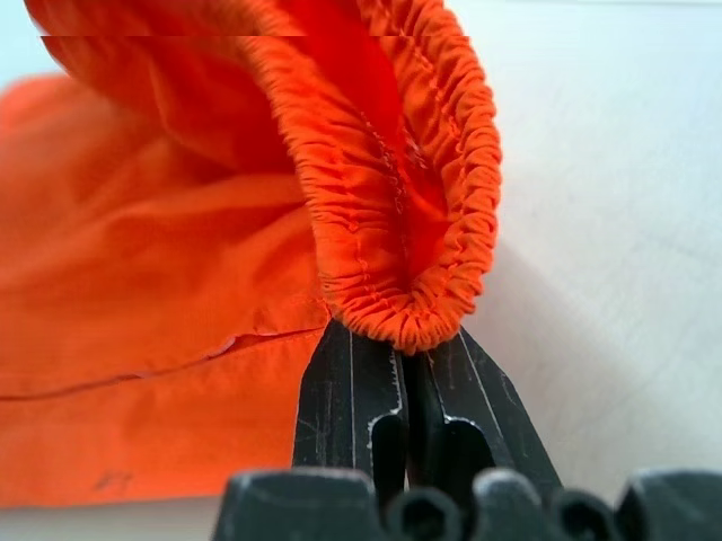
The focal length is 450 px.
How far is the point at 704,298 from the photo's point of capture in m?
0.145

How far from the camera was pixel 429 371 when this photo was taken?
0.065m

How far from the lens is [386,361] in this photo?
0.213 ft

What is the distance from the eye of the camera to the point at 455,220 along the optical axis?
69 mm

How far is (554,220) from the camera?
17.8 centimetres

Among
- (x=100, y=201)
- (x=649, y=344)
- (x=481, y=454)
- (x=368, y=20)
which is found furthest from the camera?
(x=100, y=201)

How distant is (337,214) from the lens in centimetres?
7.5

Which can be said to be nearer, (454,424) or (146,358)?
(454,424)

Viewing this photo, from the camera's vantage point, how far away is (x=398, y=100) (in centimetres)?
8.2

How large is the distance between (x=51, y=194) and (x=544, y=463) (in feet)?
0.727

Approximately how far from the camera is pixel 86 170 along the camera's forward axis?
19.7 cm

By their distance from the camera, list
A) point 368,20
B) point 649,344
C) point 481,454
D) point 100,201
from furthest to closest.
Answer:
point 100,201 > point 649,344 > point 368,20 > point 481,454

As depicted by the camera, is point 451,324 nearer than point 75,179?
Yes

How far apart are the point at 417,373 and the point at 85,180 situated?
7.53 inches

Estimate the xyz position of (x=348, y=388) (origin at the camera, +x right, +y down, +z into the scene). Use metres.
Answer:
(-0.001, 0.017, 0.062)

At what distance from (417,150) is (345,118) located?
0.015m

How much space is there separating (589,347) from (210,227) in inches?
5.44

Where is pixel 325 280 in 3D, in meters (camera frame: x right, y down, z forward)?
(-0.005, 0.002, 0.071)

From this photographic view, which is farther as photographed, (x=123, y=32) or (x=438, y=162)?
(x=123, y=32)

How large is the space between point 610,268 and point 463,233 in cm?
11.9

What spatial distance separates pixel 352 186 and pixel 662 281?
131 mm

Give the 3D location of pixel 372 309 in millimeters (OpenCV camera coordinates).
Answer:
(2, 6, 68)

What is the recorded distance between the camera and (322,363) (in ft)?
0.219
